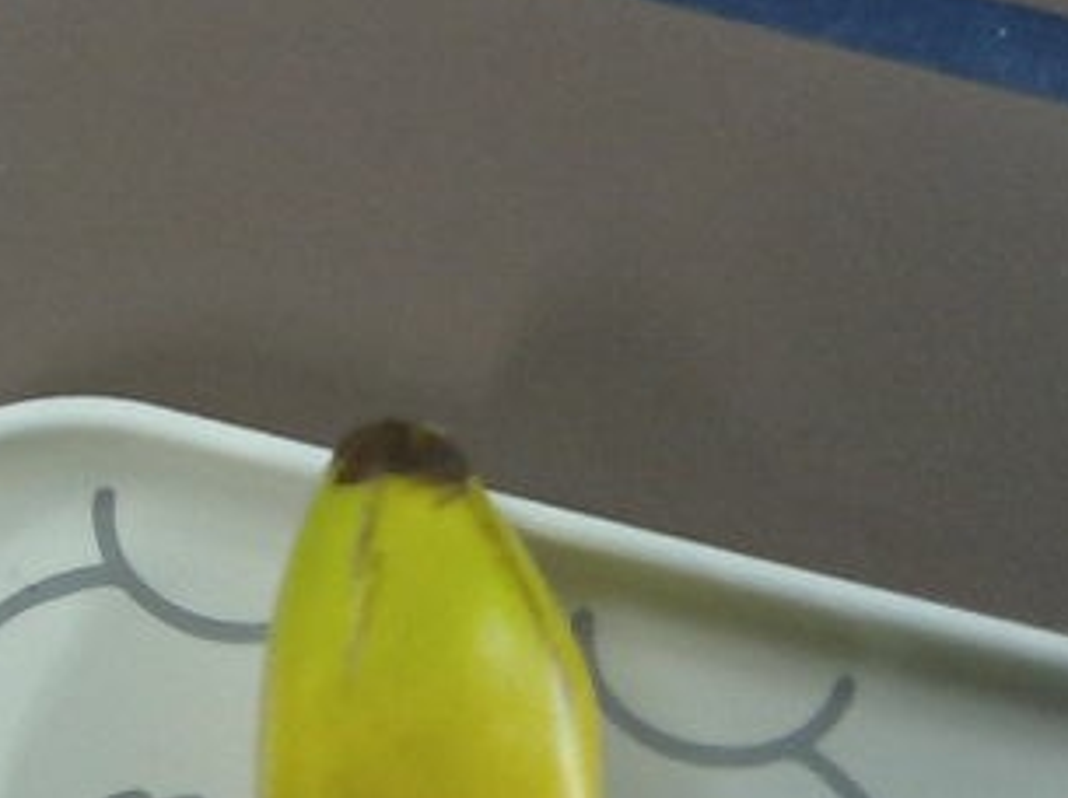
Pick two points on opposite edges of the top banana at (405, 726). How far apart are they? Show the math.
Physical size ~ 3.0 cm
Edges: (264, 726), (597, 726)
Size in the image = 597 - 264 = 333 px
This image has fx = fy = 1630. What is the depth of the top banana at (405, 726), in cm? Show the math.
Depth = focal length * physical size / size in the image = 1630 * 3.0 / 333 = 14.7 cm
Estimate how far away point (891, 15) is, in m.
0.183
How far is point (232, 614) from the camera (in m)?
0.181
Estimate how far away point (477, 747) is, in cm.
14.1
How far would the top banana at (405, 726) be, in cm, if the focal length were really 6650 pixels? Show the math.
Depth = focal length * physical size / size in the image = 6650 * 3.0 / 333 = 59.9 cm
